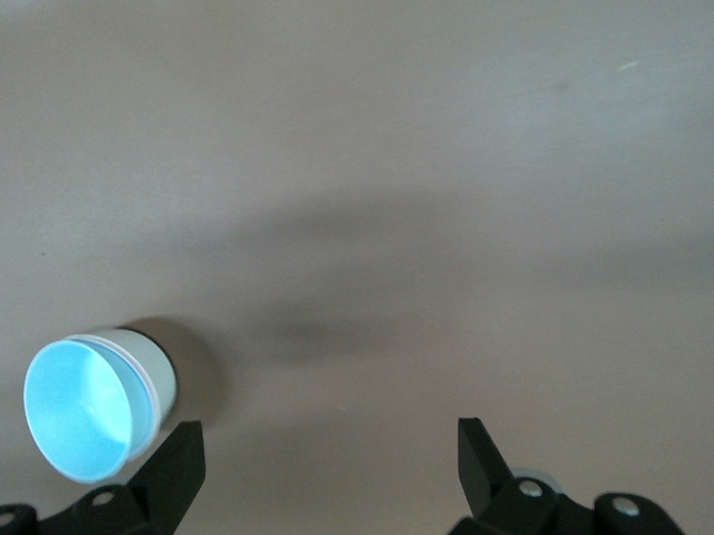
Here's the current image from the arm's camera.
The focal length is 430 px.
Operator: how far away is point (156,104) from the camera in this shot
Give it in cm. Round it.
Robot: 35 cm
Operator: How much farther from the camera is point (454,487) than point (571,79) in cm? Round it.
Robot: 9 cm
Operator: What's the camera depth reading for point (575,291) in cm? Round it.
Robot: 32 cm
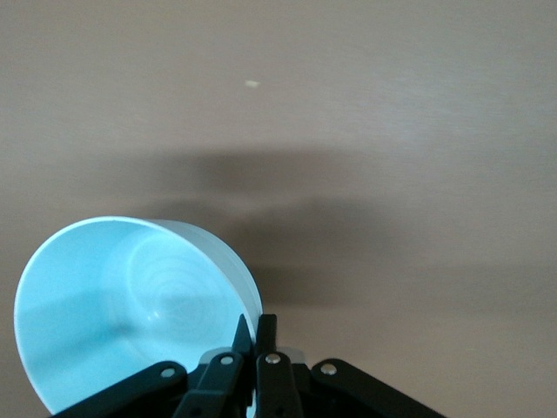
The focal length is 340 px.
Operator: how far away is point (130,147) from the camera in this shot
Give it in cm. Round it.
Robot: 24 cm
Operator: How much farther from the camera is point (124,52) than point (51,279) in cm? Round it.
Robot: 6 cm
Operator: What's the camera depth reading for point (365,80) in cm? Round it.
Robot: 21 cm
